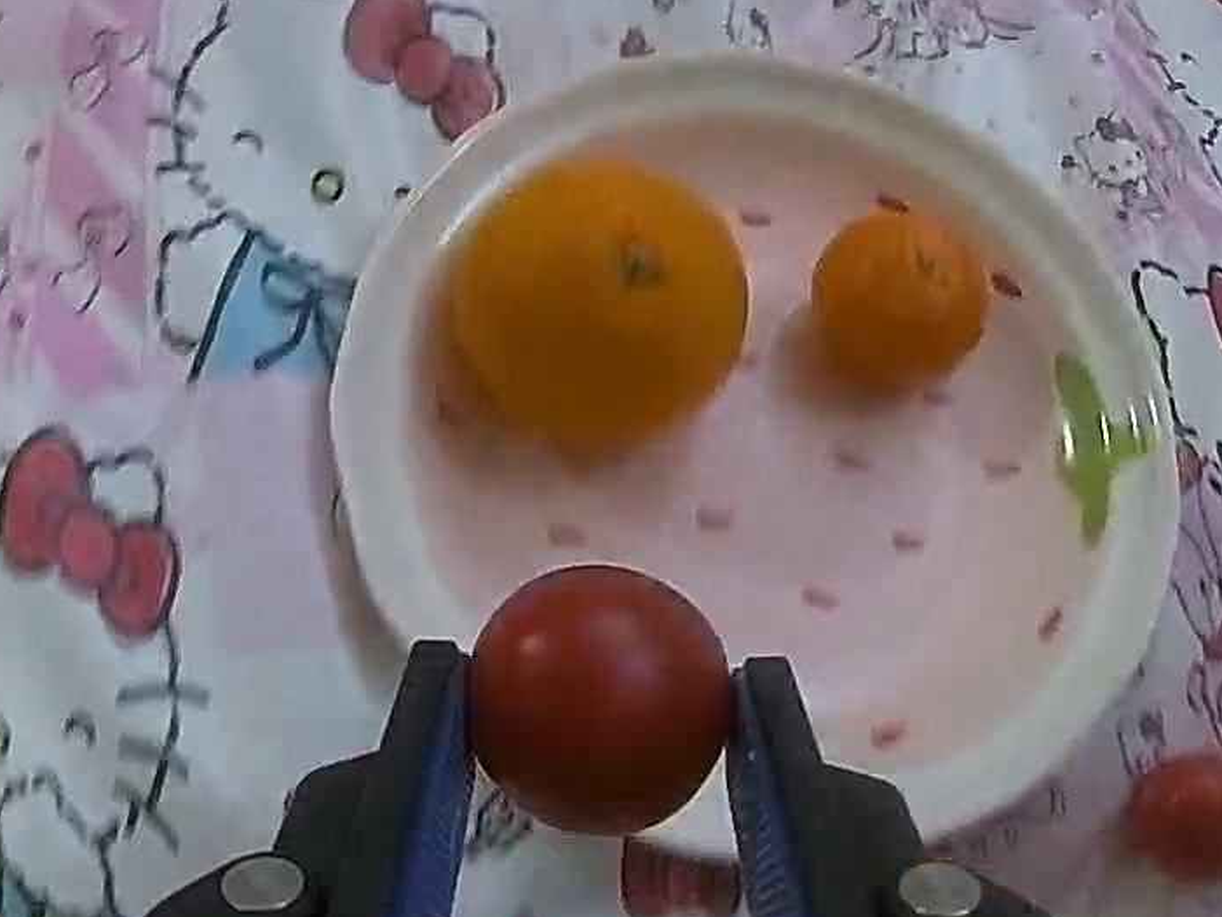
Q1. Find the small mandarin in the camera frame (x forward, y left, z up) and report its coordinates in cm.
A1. (24.4, -7.1, 2.6)

